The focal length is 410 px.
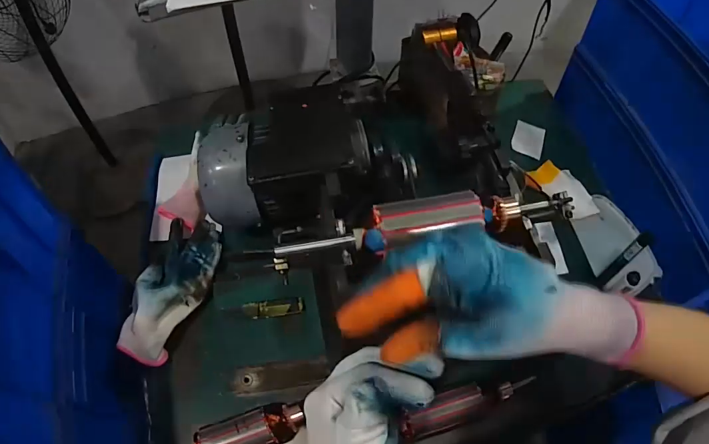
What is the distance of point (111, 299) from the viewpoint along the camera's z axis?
49.5cm

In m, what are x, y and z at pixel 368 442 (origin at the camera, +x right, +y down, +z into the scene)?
(0.005, 0.123, 0.206)

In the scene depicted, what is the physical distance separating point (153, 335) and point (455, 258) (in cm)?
37.7

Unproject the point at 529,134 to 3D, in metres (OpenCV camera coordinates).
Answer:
(0.280, -0.139, 0.606)

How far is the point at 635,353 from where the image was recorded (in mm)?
199

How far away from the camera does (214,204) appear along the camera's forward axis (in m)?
0.428

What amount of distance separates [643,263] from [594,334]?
36.6 centimetres

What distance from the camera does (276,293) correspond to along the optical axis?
0.455m

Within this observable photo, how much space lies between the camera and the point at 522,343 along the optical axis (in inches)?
7.76

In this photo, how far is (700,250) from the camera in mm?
407

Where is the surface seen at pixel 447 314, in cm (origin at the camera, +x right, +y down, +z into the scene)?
(4.7, 4.8, 20.3)

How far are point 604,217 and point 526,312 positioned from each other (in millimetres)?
425

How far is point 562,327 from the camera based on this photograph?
8.03 inches

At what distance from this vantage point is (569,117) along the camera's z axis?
617 millimetres

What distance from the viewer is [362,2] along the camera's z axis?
1.832 ft
